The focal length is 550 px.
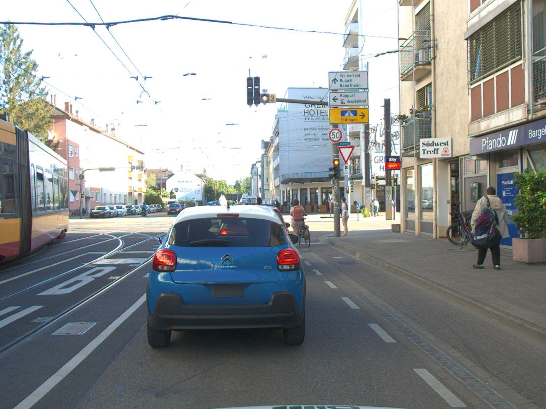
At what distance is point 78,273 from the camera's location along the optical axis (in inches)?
483

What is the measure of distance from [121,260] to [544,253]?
33.8 feet

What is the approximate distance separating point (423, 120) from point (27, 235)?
510 inches

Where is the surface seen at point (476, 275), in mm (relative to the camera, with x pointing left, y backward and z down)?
(-3735, -10040, 1250)

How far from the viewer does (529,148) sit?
12964 mm

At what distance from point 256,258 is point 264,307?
0.47 metres

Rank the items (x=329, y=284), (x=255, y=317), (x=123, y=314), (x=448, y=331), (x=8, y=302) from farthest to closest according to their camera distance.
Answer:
(x=329, y=284) → (x=8, y=302) → (x=123, y=314) → (x=448, y=331) → (x=255, y=317)

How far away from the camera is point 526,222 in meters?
11.5

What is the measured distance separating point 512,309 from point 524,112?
608 centimetres

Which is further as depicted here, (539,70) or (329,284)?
(539,70)

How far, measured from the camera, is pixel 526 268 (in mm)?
10639

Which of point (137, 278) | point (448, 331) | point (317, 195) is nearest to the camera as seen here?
point (448, 331)

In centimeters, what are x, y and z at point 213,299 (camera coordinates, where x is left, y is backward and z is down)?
(60, -553, 91)

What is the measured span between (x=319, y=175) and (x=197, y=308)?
69328 mm

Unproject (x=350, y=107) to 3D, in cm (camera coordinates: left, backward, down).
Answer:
(-328, -2317, -389)

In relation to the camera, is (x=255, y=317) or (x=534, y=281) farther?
(x=534, y=281)

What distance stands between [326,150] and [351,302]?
66.5m

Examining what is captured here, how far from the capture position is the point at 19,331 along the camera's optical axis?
22.3 feet

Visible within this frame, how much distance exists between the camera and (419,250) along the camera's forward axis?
15.2 m

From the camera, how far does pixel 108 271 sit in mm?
12397

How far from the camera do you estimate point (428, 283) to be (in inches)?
398

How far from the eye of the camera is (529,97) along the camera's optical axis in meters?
11.6
